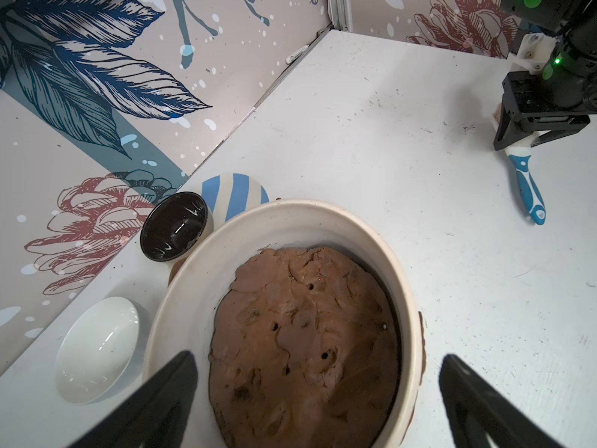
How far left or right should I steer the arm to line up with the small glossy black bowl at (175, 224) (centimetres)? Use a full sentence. Taken left-right from the claw, the small glossy black bowl at (175, 224) is located 24.1cm to the left.
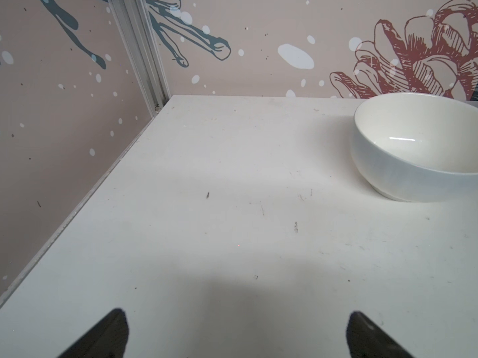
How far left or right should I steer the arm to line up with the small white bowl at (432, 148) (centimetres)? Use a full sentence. Taken left-right from the claw, the small white bowl at (432, 148) is located 20.0cm to the right.
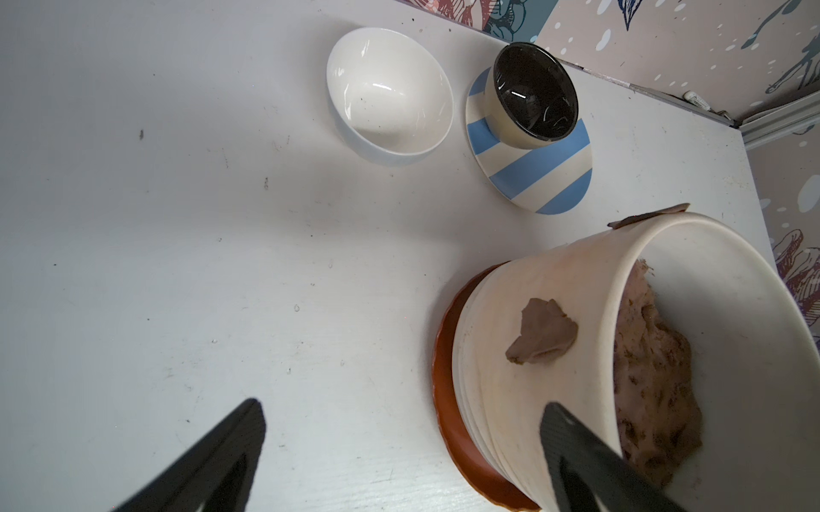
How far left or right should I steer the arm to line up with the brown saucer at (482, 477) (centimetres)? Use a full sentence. Taken left-right from the claw, the brown saucer at (482, 477) is located 7.1cm to the right.
